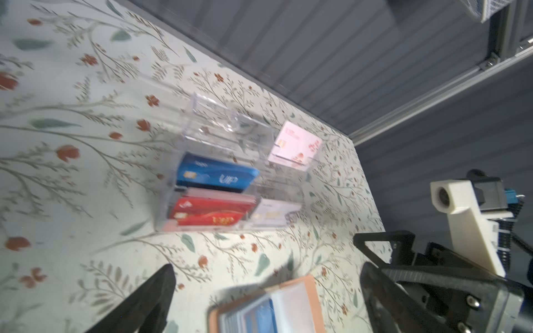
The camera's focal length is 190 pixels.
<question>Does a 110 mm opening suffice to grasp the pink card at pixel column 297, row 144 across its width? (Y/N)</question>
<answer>Y.</answer>
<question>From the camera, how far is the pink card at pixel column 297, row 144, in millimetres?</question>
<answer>276 mm.</answer>
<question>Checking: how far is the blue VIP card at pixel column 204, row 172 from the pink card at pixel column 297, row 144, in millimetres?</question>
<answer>140 mm.</answer>
